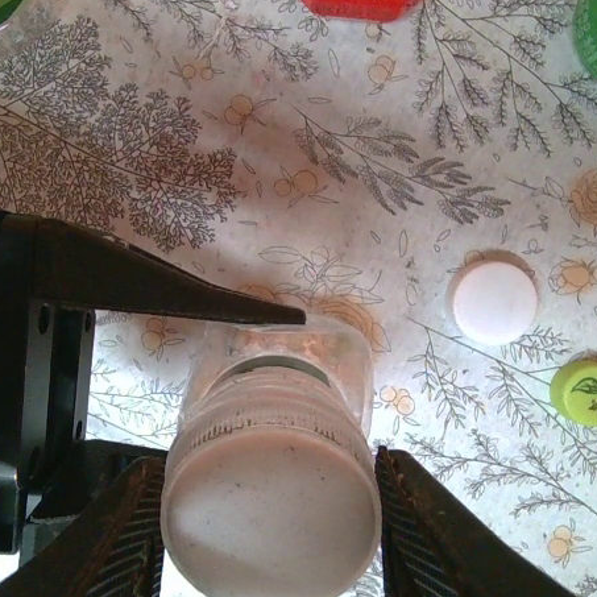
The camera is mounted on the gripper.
If both were the same real size, which would look smaller in the photo: the white cap at (269,505) or the yellow-green cap at (588,392)?
[1] the yellow-green cap
[2] the white cap
1
Moving the white cap at (269,505) and the yellow-green cap at (588,392) only sideways so that one eclipses the other as seen from the camera, which gets eclipsed, the white cap at (269,505) or the yellow-green cap at (588,392)?
[1] the white cap
[2] the yellow-green cap
2
Is a leftward move in the image the correct choice for getting from the white cap at (269,505) to the yellow-green cap at (588,392)?
[1] yes
[2] no
2
Horizontally in the camera view, the space between the yellow-green cap at (588,392) and the white cap at (269,505) lies on which side of the white cap at (269,505), left or right?
[1] right
[2] left
1
